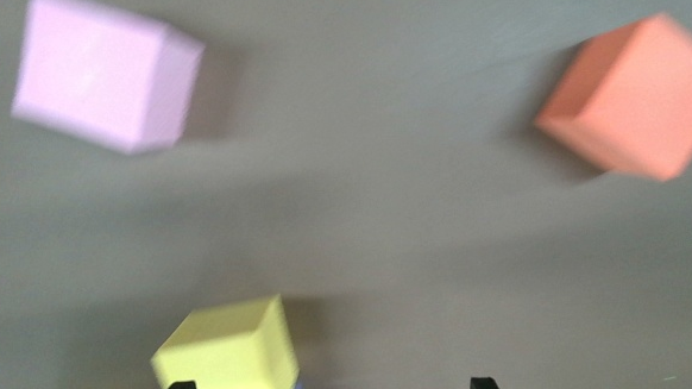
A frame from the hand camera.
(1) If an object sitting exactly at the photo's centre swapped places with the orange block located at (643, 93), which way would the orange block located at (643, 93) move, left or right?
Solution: left
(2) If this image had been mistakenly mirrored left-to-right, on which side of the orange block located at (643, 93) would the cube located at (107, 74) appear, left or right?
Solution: right
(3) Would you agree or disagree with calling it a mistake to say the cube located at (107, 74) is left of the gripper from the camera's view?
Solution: disagree
